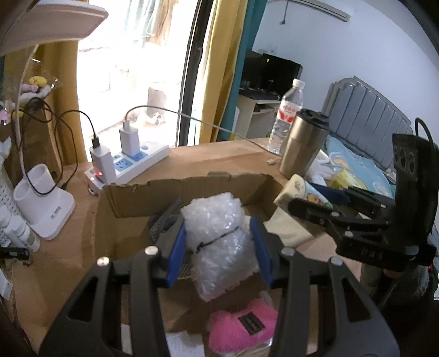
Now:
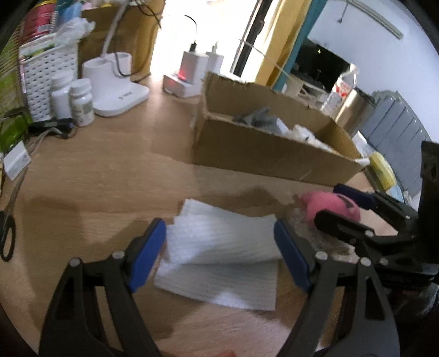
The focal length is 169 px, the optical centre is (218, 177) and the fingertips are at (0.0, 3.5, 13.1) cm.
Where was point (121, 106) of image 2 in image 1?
[56, 227]
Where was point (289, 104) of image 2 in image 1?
[204, 184]
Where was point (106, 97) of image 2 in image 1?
[41, 220]
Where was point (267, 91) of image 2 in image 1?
[173, 181]
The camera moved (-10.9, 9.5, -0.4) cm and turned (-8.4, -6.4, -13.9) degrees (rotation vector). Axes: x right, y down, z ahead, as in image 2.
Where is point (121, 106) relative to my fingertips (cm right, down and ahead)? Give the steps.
In image 1: (56, 227)
Lens distortion: too large to triangulate
Estimated depth ≈ 19.5 cm
Right of the camera ≈ -13.7 cm
Down from the camera ≈ -10.0 cm
Offset = (right, down, depth) - fingertips = (-13.7, -10.0, 19.5) - (0.0, 3.5, 13.1) = (-13.7, -13.5, 6.4) cm
Between the fingers? no
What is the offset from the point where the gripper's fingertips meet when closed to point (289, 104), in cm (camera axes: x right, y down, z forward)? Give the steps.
In image 1: (204, 184)
Lens distortion: too large to triangulate
Estimated depth ≈ 24.4 cm
Right of the camera ≈ 11.8 cm
Down from the camera ≈ -12.1 cm
Offset = (right, down, depth) - fingertips = (11.8, -12.1, 24.4) - (0.0, 3.5, 13.1) = (11.8, -15.6, 11.3) cm
Between the fingers? no
